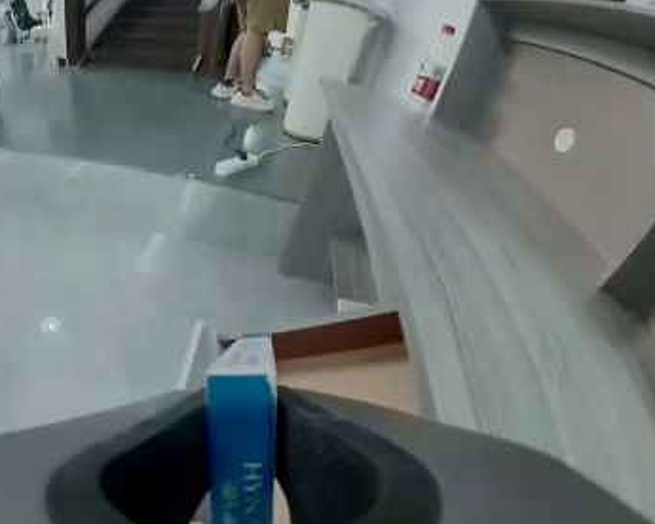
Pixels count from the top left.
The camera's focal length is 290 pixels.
Point (416, 164) is at a depth of 36.3 cm.
The distance from the camera to point (439, 149) is 46.6 cm.
The Euclidean distance from point (245, 469) to point (207, 310) measures 85.7 cm.
